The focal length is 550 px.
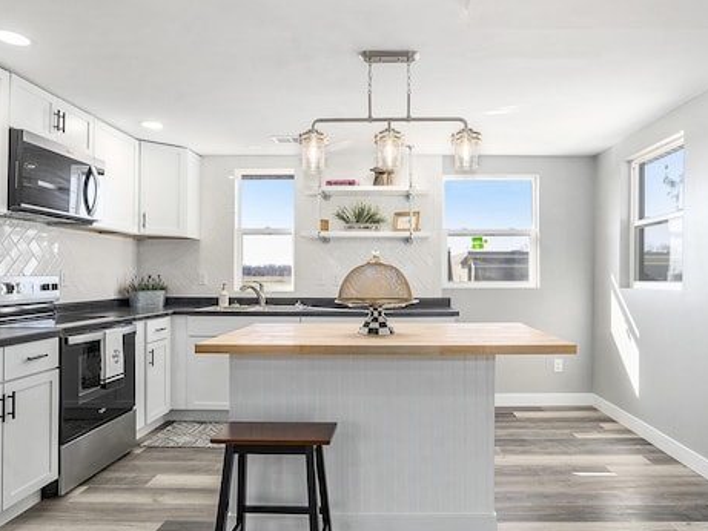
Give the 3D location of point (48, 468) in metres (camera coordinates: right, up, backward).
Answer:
(-1.60, -1.07, -2.99)

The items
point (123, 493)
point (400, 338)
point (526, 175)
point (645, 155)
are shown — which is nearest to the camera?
point (400, 338)

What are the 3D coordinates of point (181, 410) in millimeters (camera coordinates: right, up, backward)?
(-1423, -1209, -4675)

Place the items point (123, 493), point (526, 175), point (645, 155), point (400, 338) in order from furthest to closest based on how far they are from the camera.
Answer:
point (526, 175) > point (645, 155) > point (123, 493) > point (400, 338)

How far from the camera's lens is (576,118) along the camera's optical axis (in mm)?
3936

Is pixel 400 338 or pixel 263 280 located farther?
pixel 263 280

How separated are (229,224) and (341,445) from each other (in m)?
3.27

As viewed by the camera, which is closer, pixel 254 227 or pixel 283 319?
pixel 283 319

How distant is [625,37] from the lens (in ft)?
8.58

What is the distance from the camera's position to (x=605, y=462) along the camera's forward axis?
3508 millimetres

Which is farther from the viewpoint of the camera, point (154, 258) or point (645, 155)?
point (154, 258)

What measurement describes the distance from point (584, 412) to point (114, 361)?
386cm

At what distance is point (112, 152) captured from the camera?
14.4 ft

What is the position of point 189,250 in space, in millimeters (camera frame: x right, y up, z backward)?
(-1545, 136, -5334)

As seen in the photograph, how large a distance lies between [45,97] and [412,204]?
298 cm

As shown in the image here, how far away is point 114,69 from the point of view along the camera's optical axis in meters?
3.22

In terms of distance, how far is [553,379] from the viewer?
5.10 m

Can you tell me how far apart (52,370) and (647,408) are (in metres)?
3.93

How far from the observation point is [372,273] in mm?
2553

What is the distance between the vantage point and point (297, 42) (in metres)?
2.79

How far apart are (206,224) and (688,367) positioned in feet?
13.6

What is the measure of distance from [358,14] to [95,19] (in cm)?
120

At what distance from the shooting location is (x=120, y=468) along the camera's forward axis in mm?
3561
